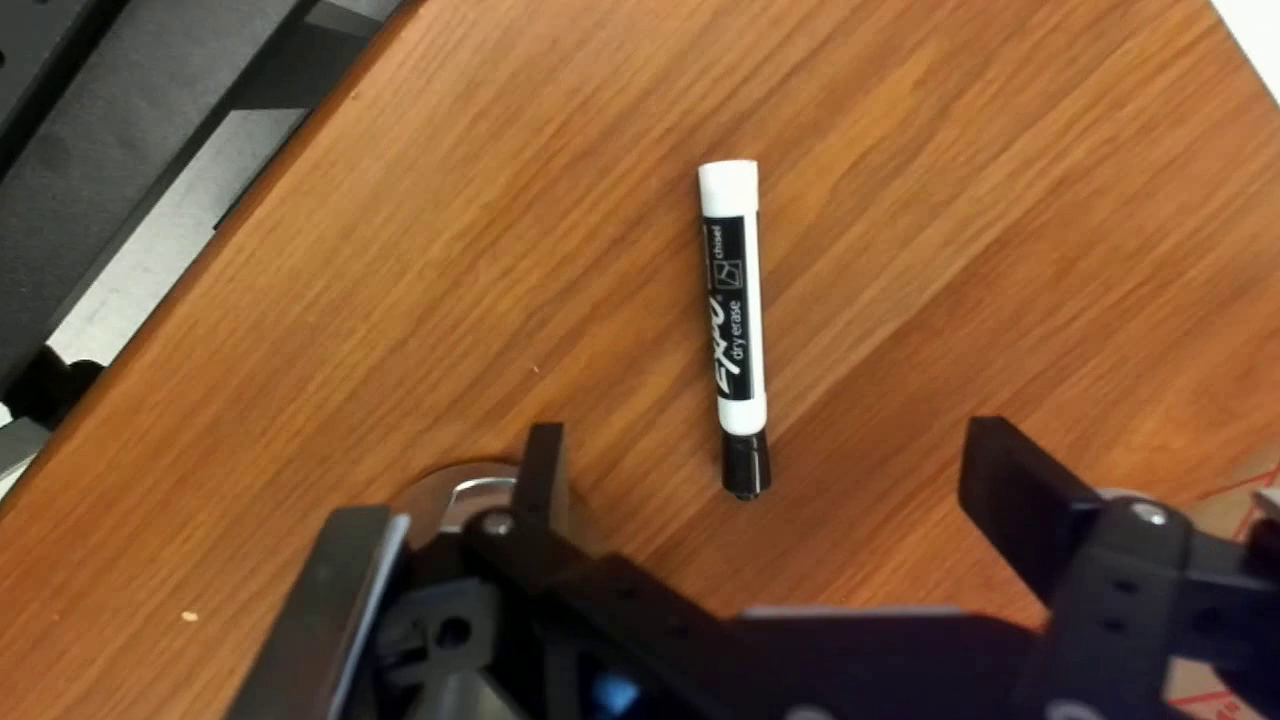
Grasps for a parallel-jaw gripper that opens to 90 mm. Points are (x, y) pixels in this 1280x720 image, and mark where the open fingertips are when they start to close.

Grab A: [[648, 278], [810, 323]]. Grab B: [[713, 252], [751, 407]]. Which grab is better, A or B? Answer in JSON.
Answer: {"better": "A", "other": "too_narrow"}

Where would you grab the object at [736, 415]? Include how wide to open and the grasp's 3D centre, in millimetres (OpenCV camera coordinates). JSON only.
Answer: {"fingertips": [[680, 343], [787, 332]], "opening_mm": 38, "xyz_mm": [34, -8, 261]}

